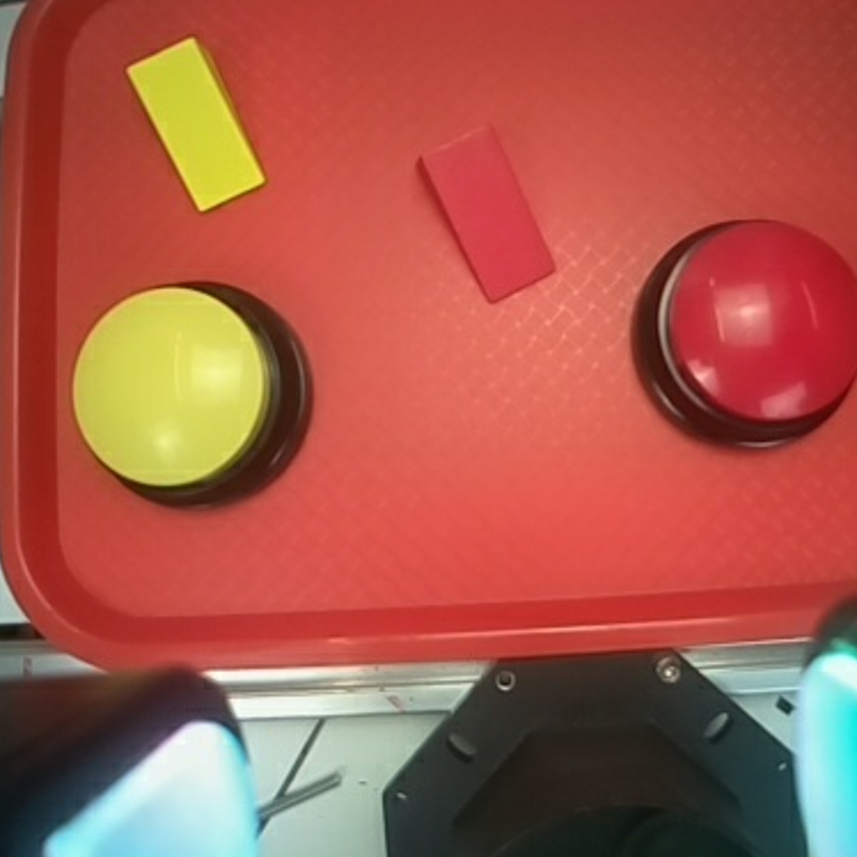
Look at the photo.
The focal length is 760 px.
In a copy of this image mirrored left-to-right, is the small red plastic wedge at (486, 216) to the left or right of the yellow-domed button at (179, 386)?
Left
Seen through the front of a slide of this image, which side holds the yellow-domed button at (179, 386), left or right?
Left
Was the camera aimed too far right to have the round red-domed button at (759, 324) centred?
No
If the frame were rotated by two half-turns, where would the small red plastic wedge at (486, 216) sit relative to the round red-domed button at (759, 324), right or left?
Left
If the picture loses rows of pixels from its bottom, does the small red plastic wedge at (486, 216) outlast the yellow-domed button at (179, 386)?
Yes
